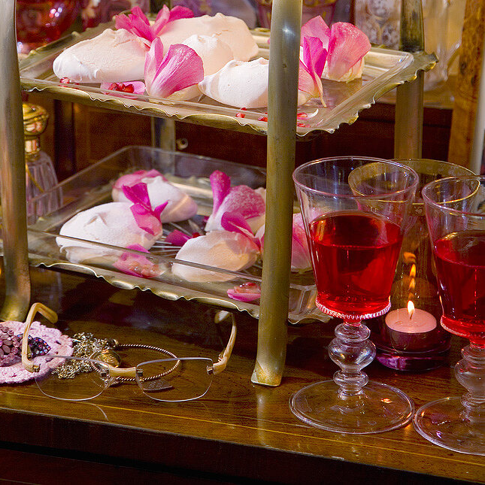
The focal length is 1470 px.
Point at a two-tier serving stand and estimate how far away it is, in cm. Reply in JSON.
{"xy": [277, 86], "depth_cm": 86.5}
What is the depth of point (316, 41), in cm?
94.8
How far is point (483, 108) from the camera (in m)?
1.05
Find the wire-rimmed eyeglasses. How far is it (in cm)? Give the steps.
Pixel: (111, 371)
Edges: (23, 364), (222, 371)
Span in the image = sqrt((222 - 23)^2 + (371 - 364)^2) = 199 px
True span ≈ 12.8 cm
Distance = focal length * true span / span in the image = 1470 * 12.8 / 199 = 94.6 cm
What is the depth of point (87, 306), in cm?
104.0
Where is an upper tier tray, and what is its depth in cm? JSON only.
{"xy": [225, 116], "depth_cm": 90.2}
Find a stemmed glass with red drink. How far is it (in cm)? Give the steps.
Pixel: (354, 283)
Edges: (352, 432), (354, 159)
Span in the image = sqrt((354 - 352)^2 + (432 - 159)^2) = 273 px
True span ≈ 16.6 cm
Distance = focal length * true span / span in the image = 1470 * 16.6 / 273 = 89.4 cm
